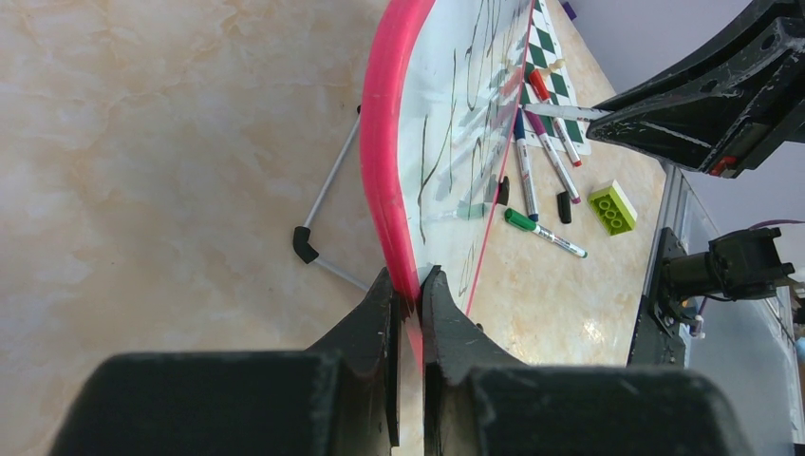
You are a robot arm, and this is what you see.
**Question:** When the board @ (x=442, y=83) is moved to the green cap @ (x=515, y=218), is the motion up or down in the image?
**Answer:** down

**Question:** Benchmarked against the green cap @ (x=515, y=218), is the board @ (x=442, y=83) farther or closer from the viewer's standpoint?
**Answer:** closer

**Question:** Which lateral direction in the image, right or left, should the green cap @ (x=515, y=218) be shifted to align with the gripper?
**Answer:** left

